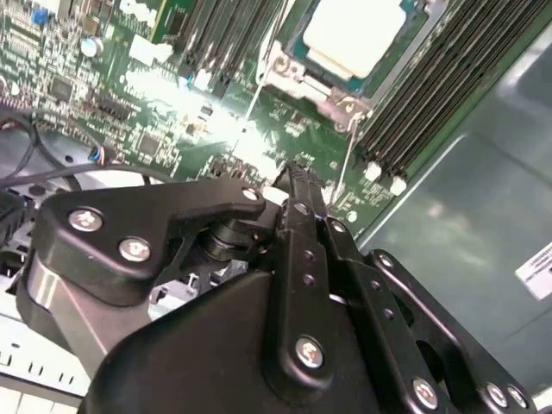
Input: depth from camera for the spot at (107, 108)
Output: It's about 8.2 inches away.
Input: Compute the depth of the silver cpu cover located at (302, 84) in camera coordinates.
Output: Depth: 7.7 inches.
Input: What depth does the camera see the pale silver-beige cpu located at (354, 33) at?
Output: Roughly 7.0 inches from the viewpoint.
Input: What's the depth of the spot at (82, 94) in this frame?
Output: Close to 8.1 inches.
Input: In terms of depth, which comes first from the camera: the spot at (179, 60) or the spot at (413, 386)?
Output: The closer one is the spot at (413, 386).
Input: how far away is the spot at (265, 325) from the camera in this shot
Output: Roughly 2.8 inches.
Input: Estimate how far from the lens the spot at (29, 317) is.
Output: That's 3.0 inches.
